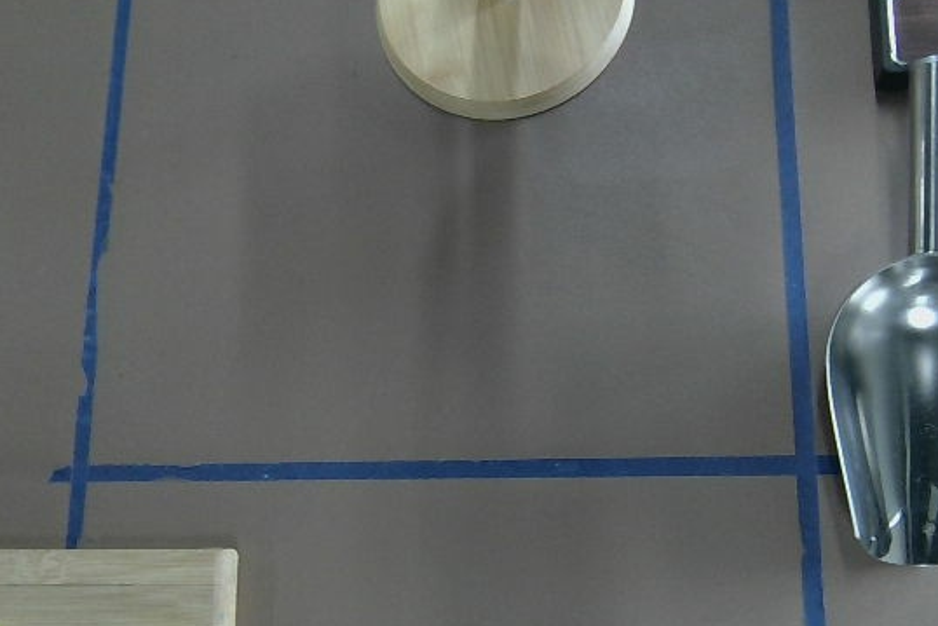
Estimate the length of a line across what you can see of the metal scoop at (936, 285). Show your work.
Actual size: about 23.8 cm
Endpoints: (936, 56), (936, 564)
Size in the image = 564 - 56 = 508 px
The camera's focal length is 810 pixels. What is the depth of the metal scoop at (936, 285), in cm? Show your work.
Distance = focal length * actual size / size in the image = 810 * 23.8 / 508 = 37.9 cm
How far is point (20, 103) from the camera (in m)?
0.510
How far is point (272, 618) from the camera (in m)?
0.435
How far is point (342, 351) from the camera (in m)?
0.454
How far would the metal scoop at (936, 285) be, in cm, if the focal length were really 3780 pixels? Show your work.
Distance = focal length * actual size / size in the image = 3780 * 23.8 / 508 = 177.1 cm
